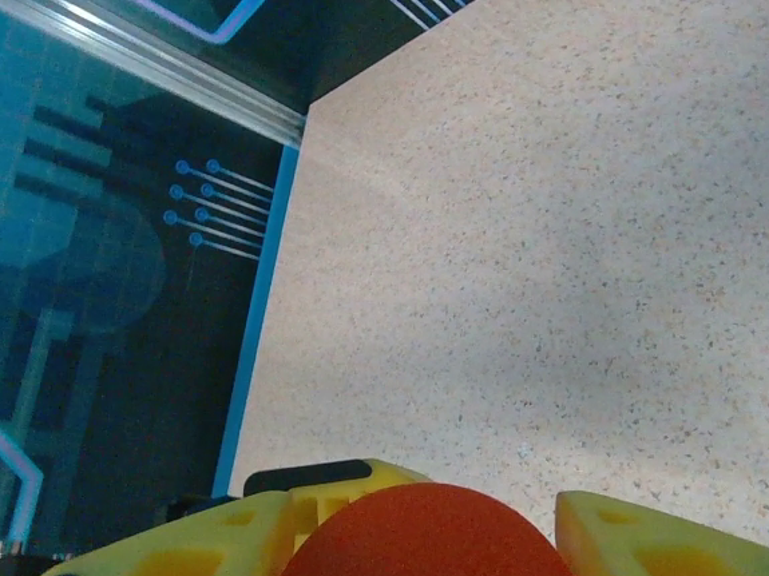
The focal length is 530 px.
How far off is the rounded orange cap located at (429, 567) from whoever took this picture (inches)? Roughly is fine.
Maybe 3 inches.
